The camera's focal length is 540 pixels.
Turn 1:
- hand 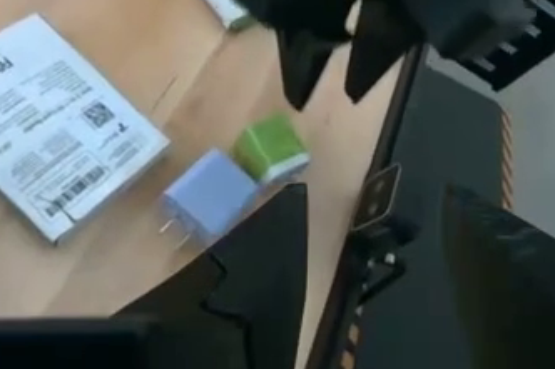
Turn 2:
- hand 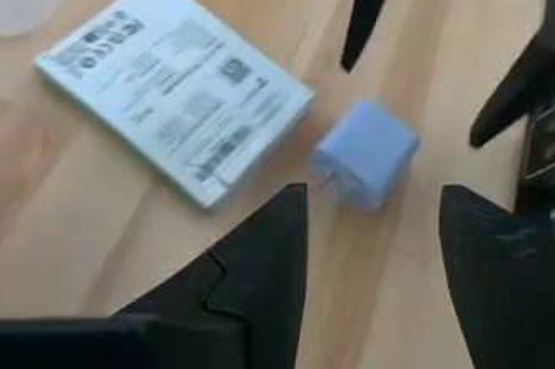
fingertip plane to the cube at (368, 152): 15.2cm
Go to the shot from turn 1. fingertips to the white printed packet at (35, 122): 24.3cm
